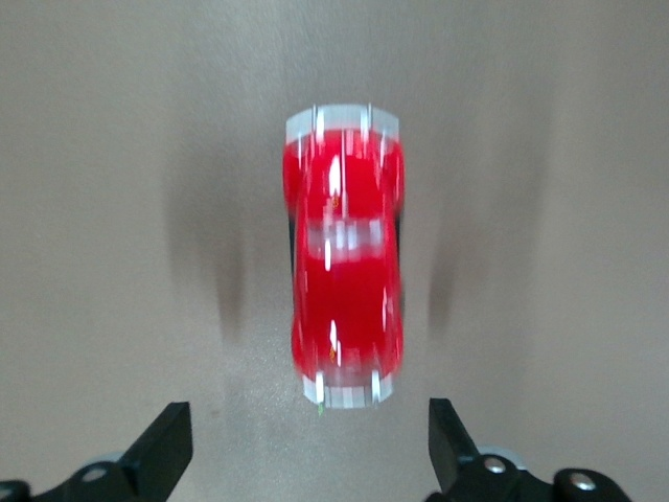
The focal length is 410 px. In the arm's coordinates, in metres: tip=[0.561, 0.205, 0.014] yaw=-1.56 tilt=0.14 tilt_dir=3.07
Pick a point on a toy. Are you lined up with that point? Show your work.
Toy: at (342, 152)
Spot straight below the gripper: (315, 381)
Gap right in the picture ≈ 0.013 m
Gap up in the picture ≈ 0.100 m
Picture right, in the arm's axes = (cos(yaw), sin(yaw)) = (cos(-1.56), sin(-1.56)) = (0.011, -1.000)
Picture up, in the arm's axes = (-sin(yaw), cos(yaw)) = (1.000, 0.011)
Move = gap right · picture right + gap up · picture up = 0.013 · (0.011, -1.000) + 0.100 · (1.000, 0.011) = (0.100, -0.012) m
Goal = tip + move = (0.561, 0.205) + (0.100, -0.012) = (0.661, 0.193) m
Distance to move = √(0.100² + (-0.012)²) = 0.101 m
Lined up (within 0.02 m)? 0.101 ≥ 0.02, so no
